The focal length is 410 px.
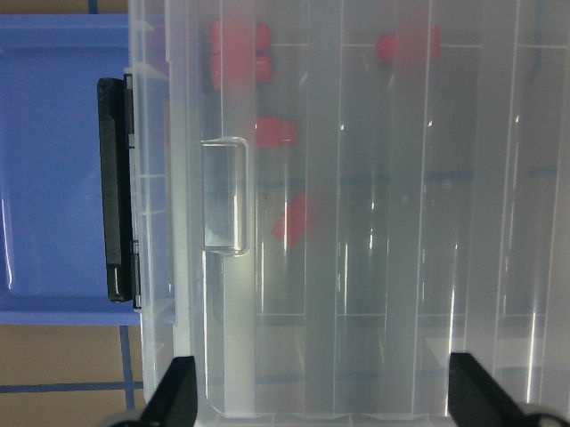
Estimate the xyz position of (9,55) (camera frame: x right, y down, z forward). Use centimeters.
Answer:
(-30.2, -17.4, 44.6)

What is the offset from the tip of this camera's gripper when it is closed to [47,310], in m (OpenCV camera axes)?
(-0.281, 0.049, 0.301)

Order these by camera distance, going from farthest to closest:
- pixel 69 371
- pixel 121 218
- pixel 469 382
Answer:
pixel 69 371
pixel 121 218
pixel 469 382

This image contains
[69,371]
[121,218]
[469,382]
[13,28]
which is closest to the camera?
[469,382]

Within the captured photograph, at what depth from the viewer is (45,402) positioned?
497 mm

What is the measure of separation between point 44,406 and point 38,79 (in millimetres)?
384

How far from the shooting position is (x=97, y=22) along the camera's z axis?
1.380 ft

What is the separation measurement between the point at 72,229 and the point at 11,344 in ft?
0.53

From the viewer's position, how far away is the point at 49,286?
0.48 metres

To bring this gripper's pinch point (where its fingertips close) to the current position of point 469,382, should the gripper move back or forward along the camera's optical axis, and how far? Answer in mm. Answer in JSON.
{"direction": "back", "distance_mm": 32}

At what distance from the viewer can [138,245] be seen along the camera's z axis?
30.7cm

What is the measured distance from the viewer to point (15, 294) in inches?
18.72

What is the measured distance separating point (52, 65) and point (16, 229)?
188mm

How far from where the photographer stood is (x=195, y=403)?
14.6 cm

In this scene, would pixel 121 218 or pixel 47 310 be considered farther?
pixel 47 310

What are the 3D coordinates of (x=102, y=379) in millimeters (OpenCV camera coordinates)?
(-221, 197, 493)

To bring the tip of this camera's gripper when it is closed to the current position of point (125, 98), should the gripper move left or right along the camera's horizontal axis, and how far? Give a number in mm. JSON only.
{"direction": "left", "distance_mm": 130}

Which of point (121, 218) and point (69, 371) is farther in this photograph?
point (69, 371)

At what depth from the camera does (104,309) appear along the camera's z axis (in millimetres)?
464

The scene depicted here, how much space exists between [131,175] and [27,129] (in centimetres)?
23.9

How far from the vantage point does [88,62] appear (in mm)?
447

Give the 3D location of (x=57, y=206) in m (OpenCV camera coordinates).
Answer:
(-0.259, -0.009, 0.465)

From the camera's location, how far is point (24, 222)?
468mm

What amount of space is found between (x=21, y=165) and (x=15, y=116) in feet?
0.18

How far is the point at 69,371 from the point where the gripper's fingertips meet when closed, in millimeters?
448

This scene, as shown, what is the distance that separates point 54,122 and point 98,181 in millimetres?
80
